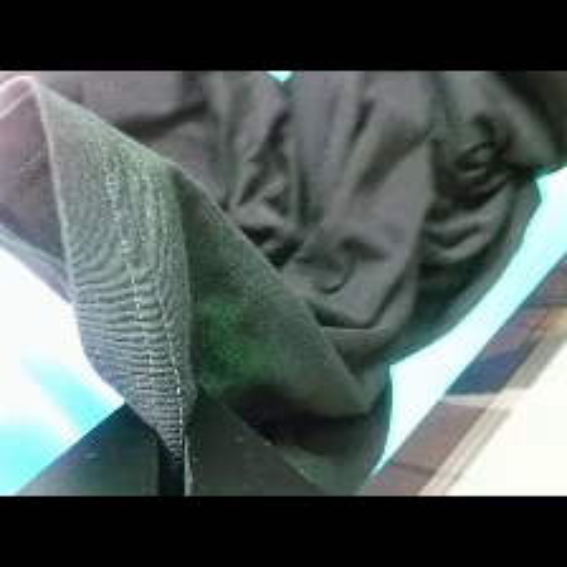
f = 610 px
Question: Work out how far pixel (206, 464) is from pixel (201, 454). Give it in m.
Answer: 0.005 m

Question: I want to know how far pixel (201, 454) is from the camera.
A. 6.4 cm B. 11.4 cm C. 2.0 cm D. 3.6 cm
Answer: B

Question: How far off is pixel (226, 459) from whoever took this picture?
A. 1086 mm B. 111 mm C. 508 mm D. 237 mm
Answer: B

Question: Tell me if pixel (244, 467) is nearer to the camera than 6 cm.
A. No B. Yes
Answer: A

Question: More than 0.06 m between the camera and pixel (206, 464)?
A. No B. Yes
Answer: B

